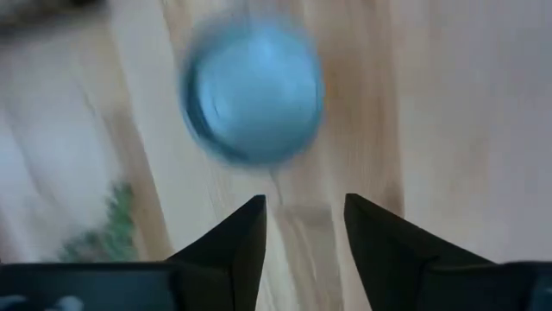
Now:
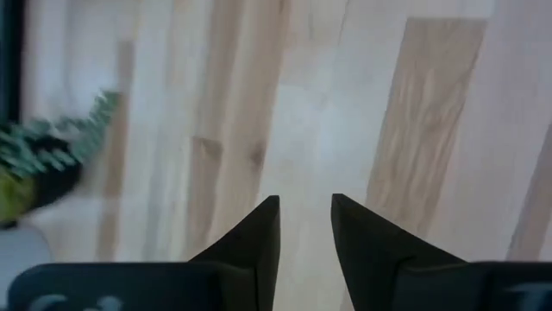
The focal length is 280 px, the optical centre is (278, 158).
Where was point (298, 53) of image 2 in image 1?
[418, 51]
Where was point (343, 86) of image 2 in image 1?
[510, 79]
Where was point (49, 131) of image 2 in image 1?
hidden
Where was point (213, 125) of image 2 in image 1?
[304, 187]
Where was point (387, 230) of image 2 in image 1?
on the gripper
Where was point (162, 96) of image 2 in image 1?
[206, 169]
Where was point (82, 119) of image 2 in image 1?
[91, 230]
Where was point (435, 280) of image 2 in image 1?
on the gripper
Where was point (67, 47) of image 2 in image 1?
[26, 145]
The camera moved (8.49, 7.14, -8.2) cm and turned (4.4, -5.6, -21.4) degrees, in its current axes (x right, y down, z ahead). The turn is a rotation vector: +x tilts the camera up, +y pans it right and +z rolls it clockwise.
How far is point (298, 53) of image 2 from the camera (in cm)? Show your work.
Same point in image 1: (418, 51)
Lens distortion: small
Without the rotation = (418, 51) rotated by (-4.4, 5.6, 21.4) degrees = (478, 134)
Disparity in x = 478 - 298 = 180 px
Pixels from centre = 478 - 278 = 200 px
Depth = (focal length * move right - pixels from centre * move ahead) / disparity = (280 * 8.49 - 200 * (-8.2)) / 180 = (2377.2 - (-1640)) / 180 = 4017.2 / 180 = 22.3 cm
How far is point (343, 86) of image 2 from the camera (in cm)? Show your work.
Same point in image 1: (510, 79)
Lens distortion: small
Without the rotation = (510, 79) rotated by (-4.4, 5.6, 21.4) degrees = (569, 197)
Disparity in x = 569 - 343 = 226 px
Pixels from centre = 569 - 278 = 291 px
Depth = (focal length * move right - pixels from centre * move ahead) / disparity = (280 * 8.49 - 291 * (-8.2)) / 226 = (2377.2 - (-2386.2)) / 226 = 4763.4 / 226 = 21.1 cm
